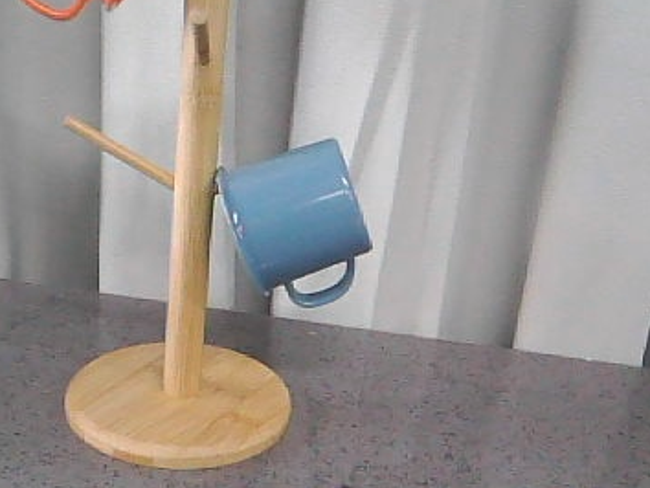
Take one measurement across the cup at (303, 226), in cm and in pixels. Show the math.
Physical size: about 6.6 cm
Edge pixels: (239, 247), (359, 208)
Size in pixels = sqrt((359 - 239)^2 + (247 - 208)^2) = 126 px
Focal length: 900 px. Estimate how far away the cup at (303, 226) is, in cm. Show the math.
Distance from the camera = focal length * physical size / size in pixels = 900 * 6.6 / 126 = 47.1 cm
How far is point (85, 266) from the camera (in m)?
0.706
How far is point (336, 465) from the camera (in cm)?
50.7
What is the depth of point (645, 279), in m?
0.645
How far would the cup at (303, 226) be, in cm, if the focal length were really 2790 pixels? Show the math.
Distance from the camera = focal length * physical size / size in pixels = 2790 * 6.6 / 126 = 146.1 cm
